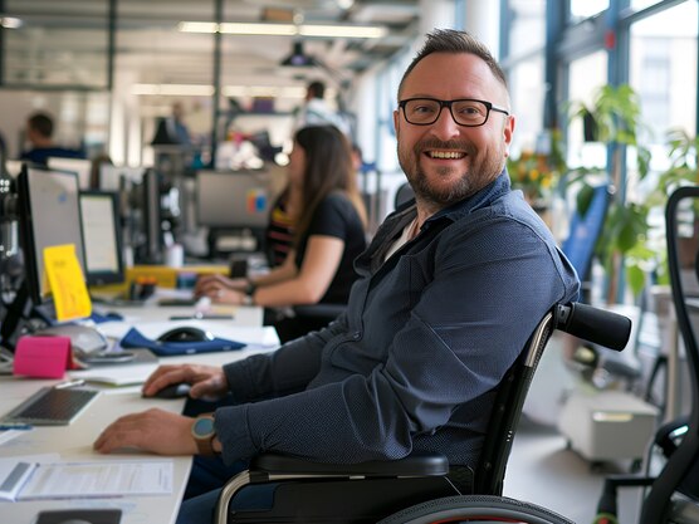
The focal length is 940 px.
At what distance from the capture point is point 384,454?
1.33m

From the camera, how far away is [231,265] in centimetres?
412

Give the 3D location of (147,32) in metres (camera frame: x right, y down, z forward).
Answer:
(-2.42, -2.75, 11.35)

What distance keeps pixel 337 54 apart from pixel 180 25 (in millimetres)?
3825

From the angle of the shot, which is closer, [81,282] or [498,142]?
[498,142]

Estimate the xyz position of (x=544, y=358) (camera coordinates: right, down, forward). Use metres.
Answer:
(0.84, 0.42, 4.05)

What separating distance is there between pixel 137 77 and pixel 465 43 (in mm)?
12106

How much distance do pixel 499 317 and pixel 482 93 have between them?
0.43 metres

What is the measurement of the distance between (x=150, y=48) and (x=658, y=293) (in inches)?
374

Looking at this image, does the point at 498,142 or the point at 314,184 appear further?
the point at 314,184

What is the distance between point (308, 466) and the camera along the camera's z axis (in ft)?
4.35

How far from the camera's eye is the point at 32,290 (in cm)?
220

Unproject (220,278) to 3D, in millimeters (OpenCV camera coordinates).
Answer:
(-494, 63, 3635)

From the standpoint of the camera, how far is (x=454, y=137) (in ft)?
5.16

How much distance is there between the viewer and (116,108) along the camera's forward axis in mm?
11559

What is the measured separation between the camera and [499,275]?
4.43 ft

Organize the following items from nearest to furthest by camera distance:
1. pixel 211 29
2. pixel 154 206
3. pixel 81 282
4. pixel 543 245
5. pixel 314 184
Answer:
pixel 543 245 → pixel 81 282 → pixel 314 184 → pixel 154 206 → pixel 211 29

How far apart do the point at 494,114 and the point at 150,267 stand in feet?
9.45

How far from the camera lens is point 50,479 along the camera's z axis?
1277 mm

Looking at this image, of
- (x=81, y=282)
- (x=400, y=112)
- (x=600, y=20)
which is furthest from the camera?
(x=600, y=20)

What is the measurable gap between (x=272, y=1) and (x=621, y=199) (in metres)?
2.81

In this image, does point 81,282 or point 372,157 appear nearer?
point 81,282

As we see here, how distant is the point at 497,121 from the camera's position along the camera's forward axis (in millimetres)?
1593
